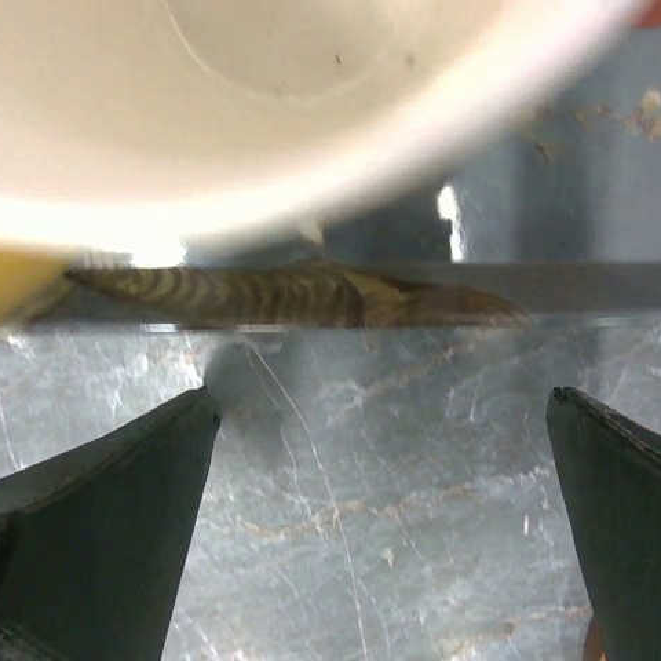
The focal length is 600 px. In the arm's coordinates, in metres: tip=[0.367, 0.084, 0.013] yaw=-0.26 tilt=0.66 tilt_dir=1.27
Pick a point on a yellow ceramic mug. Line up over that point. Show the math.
Yellow ceramic mug: at (288, 57)
Going straight down, the gripper lands at: (378, 392)
Offset right in the image ≈ -0.020 m
Offset up in the image ≈ 0.080 m
Image right, in the arm's axes = (cos(yaw), sin(yaw)) = (cos(-0.26), sin(-0.26)) = (0.966, -0.257)
Image up, in the arm's axes = (-sin(yaw), cos(yaw)) = (0.257, 0.966)
Move = offset right × image right + offset up × image up = -0.020 × (0.966, -0.257) + 0.080 × (0.257, 0.966) = (0.001, 0.082) m
Target = tip + move = (0.367, 0.084) + (0.001, 0.082) = (0.368, 0.166) m
Distance to move = √(0.001² + 0.082²) = 0.082 m
Lined up already (within 0.02 m)? 0.082 ≥ 0.02, so no
